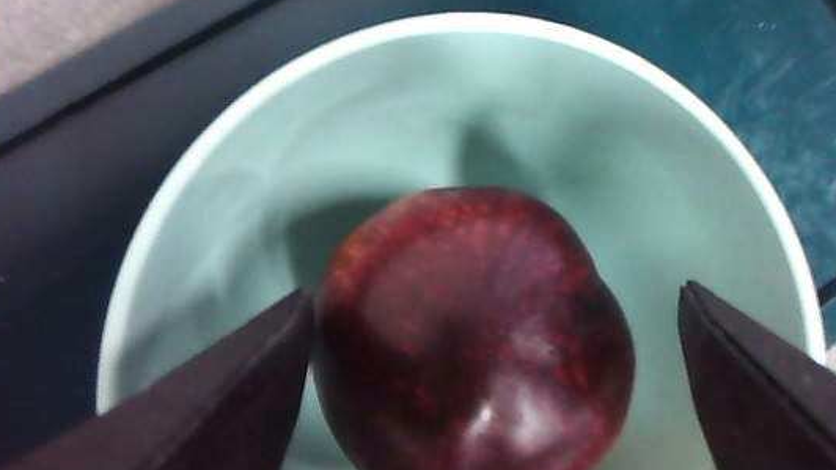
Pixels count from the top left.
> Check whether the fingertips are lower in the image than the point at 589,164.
Yes.
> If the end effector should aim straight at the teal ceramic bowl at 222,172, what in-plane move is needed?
Approximately 4.9 cm left and 2.2 cm up.
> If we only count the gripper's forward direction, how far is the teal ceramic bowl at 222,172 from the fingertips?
Estimated 0.8 cm.
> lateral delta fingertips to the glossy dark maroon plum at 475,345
It's 0.5 cm left.
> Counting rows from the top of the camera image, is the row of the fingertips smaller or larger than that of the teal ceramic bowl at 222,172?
The row number is larger for the fingertips.
